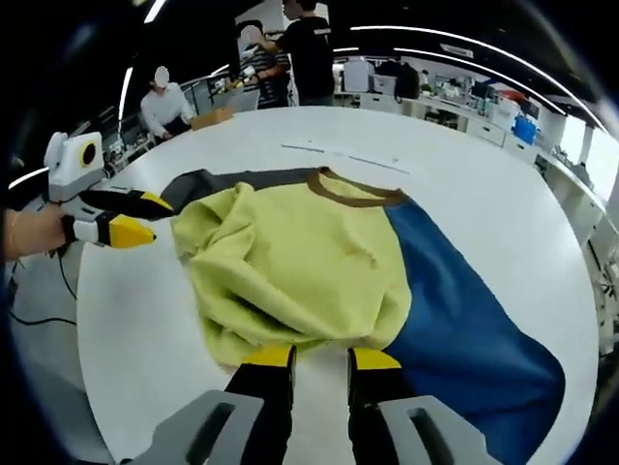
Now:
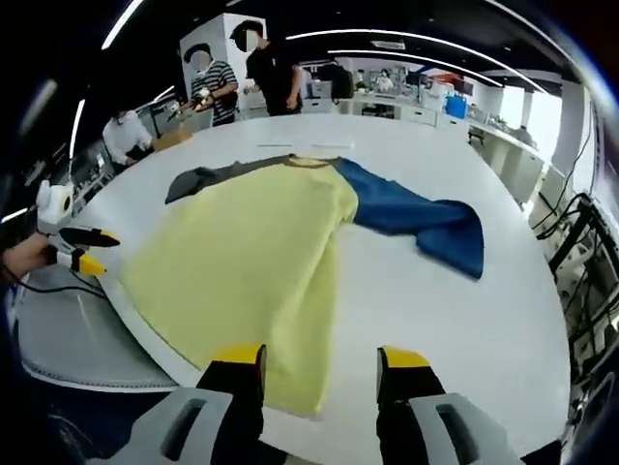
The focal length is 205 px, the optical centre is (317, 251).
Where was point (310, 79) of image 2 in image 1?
[373, 73]
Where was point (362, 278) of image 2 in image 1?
out of view
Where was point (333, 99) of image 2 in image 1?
[396, 97]
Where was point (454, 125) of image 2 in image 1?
[521, 150]
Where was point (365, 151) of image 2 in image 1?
[434, 183]
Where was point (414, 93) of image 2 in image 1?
[479, 105]
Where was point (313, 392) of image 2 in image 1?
out of view
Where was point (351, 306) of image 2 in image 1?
out of view
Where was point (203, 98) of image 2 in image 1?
[247, 76]
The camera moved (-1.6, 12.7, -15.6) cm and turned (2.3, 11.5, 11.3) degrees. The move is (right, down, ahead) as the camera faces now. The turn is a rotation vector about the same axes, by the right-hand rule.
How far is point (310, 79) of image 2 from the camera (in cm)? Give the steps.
In image 1: (373, 73)
Lens distortion: too large to triangulate
Depth ≈ 183.8 cm
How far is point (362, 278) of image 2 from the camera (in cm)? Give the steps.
In image 1: out of view, so can't triangulate
Depth ≈ 20.3 cm
